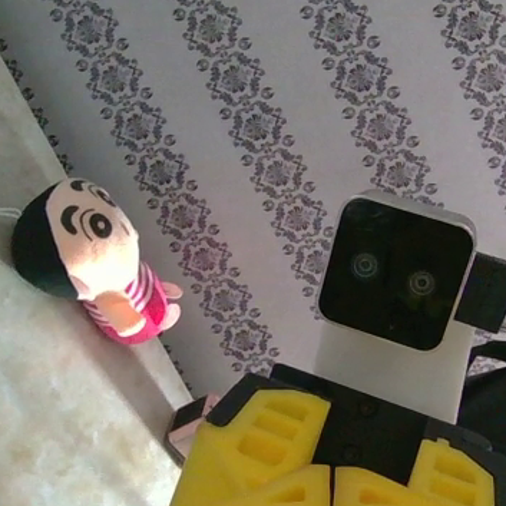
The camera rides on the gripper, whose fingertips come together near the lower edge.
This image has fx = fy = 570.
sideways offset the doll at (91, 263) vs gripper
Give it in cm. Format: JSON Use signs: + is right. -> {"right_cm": -19.9}
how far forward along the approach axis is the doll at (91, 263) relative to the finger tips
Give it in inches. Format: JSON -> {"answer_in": 14.1}
